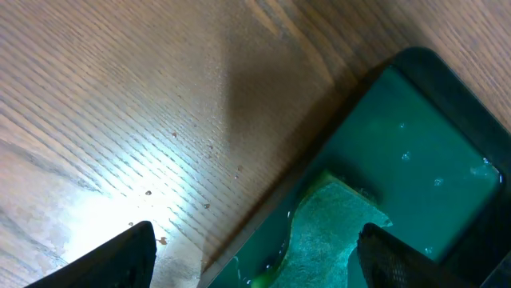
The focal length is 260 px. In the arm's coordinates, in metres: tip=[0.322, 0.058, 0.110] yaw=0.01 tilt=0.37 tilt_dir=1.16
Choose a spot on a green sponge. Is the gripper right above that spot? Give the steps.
Green sponge: at (334, 211)
Where the gripper would land: (233, 167)
Gap right in the image ≈ 0.077 m
Gap up in the image ≈ -0.031 m
Image right, in the arm's axes = (cos(yaw), sin(yaw)) = (cos(0.01), sin(0.01)) = (1.000, 0.010)
Image up, in the arm's axes = (-sin(yaw), cos(yaw)) = (-0.010, 1.000)
Move = gap right × image right + gap up × image up = 0.077 × (1.000, 0.010) + (-0.031) × (-0.010, 1.000) = (0.077, -0.030) m
New position = tip + move = (0.322, 0.058) + (0.077, -0.030) = (0.399, 0.028) m
Distance to move = √(0.077² + (-0.030)²) = 0.083 m
Lined up (within 0.02 m)? 0.083 ≥ 0.02, so no
